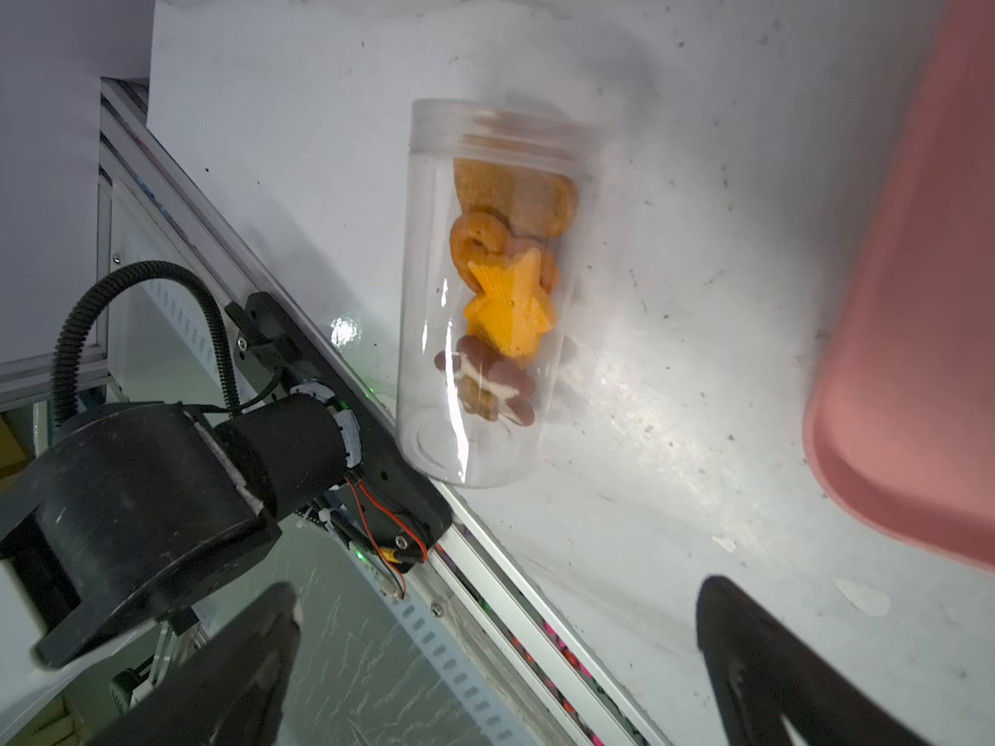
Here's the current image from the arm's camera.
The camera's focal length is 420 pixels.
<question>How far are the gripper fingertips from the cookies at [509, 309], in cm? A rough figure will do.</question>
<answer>10</answer>
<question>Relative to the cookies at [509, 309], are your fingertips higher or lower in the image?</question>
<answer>lower</answer>
